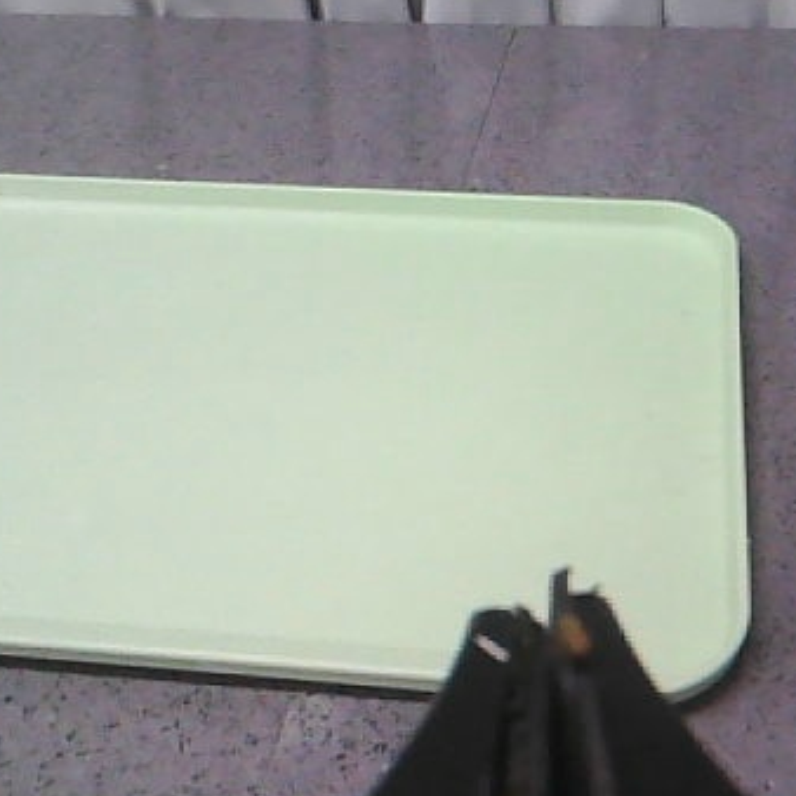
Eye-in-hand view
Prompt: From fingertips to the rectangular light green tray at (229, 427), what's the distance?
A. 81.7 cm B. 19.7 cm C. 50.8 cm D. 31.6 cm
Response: D. 31.6 cm

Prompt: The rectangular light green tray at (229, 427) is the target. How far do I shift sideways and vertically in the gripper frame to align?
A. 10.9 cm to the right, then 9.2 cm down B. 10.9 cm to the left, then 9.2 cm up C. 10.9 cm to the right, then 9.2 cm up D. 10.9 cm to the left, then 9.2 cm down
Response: D. 10.9 cm to the left, then 9.2 cm down

